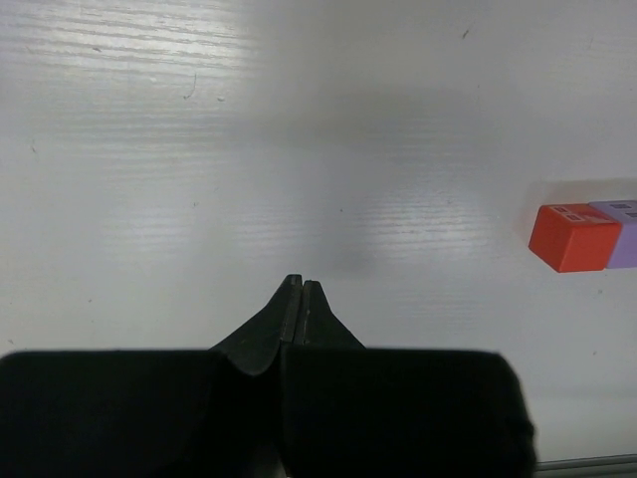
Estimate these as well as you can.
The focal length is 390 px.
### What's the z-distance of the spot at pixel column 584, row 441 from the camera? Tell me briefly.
35.6 centimetres from the camera.

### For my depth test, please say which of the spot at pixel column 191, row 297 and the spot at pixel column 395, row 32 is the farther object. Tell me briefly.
That's the spot at pixel column 191, row 297.

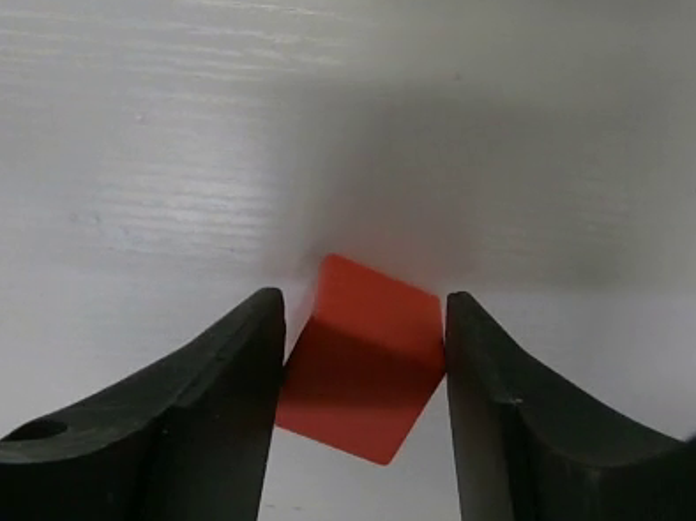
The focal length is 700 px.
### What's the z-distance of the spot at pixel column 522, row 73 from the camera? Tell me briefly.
14.1 centimetres from the camera.

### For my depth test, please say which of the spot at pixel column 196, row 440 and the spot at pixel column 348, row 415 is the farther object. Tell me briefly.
That's the spot at pixel column 348, row 415.

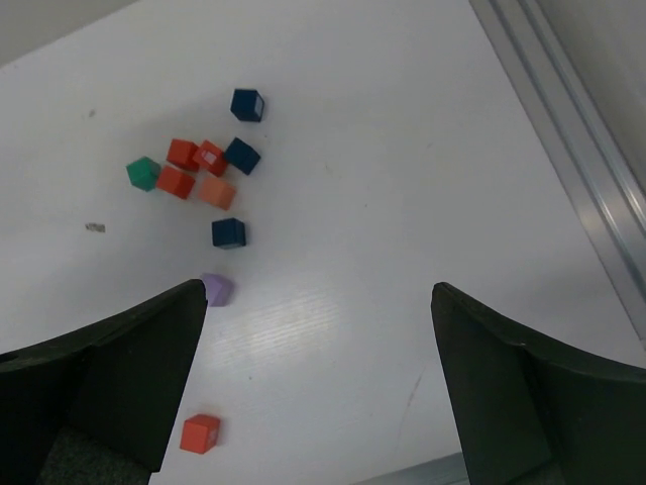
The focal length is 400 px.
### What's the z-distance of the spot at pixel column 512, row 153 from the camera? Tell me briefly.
44.1 centimetres from the camera.

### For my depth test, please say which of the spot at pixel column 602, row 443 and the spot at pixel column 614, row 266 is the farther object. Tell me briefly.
That's the spot at pixel column 614, row 266.

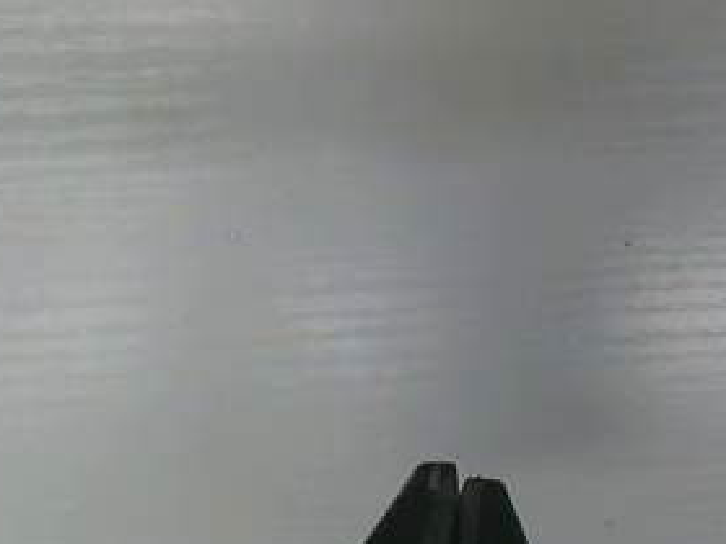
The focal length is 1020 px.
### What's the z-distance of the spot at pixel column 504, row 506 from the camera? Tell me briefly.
12.5 centimetres from the camera.

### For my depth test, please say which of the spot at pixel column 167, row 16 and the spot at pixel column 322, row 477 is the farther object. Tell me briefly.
That's the spot at pixel column 322, row 477.

